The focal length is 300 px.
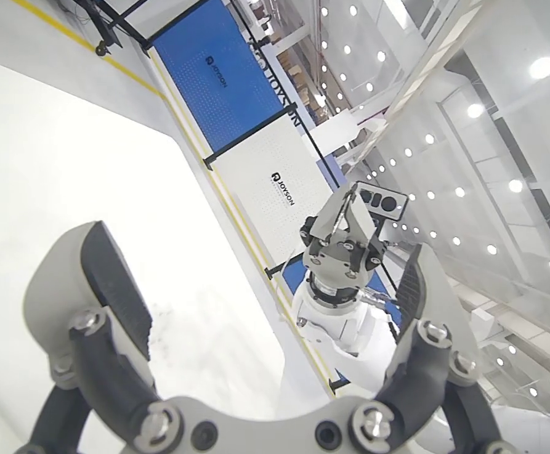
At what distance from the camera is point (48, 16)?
169.0 centimetres

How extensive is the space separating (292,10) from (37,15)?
7.356 meters

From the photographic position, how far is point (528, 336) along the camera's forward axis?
6142 mm

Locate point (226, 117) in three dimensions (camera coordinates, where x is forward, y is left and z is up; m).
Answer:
(3.245, 0.535, 1.199)

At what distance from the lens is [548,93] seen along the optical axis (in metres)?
4.433

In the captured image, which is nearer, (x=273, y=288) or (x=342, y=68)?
(x=273, y=288)

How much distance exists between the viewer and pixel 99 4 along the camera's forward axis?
8.041 feet

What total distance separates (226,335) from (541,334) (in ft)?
27.395

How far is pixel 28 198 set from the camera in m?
0.255

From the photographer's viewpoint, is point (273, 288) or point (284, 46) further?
point (284, 46)

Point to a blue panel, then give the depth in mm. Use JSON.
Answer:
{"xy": [199, 50], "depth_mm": 3175}

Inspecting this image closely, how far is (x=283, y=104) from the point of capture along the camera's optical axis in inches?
123.46

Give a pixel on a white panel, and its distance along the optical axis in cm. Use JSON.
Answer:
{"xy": [260, 165], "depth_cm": 326.4}

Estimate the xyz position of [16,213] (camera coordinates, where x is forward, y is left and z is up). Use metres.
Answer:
(0.238, 0.218, 0.012)

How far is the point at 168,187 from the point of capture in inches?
21.08

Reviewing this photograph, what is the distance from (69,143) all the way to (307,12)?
8791 millimetres

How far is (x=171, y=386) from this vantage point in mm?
308

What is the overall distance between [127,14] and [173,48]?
666 mm

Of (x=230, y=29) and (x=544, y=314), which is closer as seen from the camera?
(x=230, y=29)
